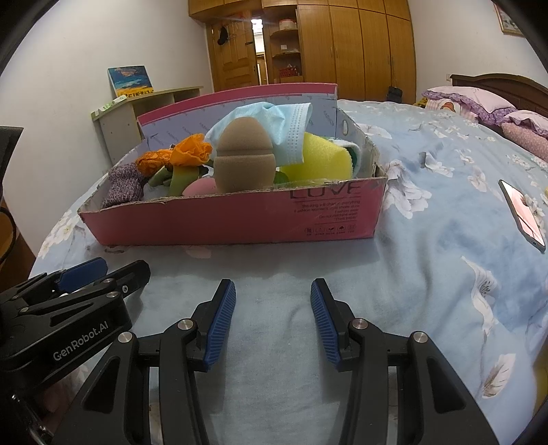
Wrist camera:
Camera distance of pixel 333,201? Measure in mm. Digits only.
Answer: 126
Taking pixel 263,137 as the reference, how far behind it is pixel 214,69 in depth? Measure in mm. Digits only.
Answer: 2465
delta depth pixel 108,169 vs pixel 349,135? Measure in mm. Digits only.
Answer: 963
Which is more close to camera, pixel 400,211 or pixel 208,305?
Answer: pixel 208,305
